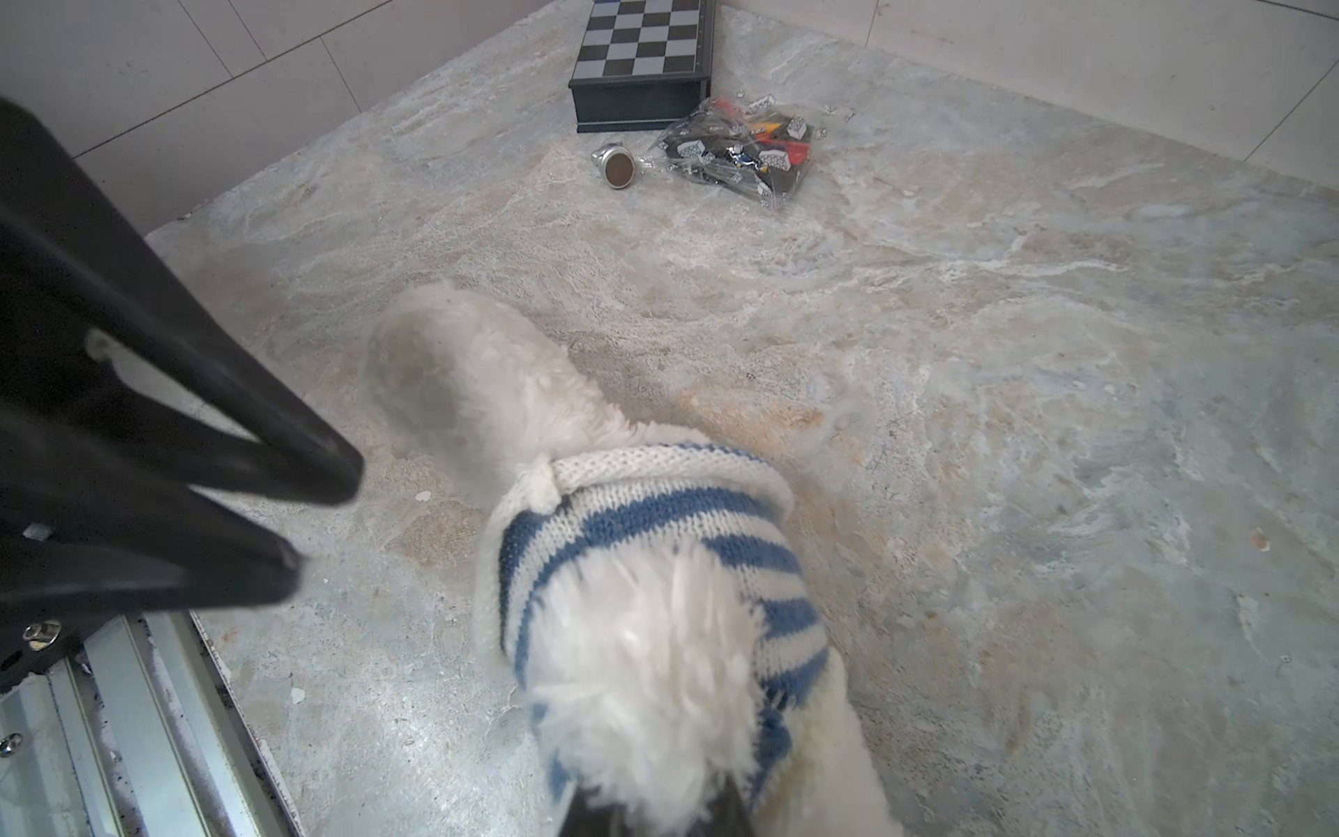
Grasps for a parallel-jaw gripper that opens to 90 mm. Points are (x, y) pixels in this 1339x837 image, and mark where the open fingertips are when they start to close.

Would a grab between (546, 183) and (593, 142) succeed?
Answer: No

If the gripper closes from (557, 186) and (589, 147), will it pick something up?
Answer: No

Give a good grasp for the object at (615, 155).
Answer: [[589, 179], [645, 172]]

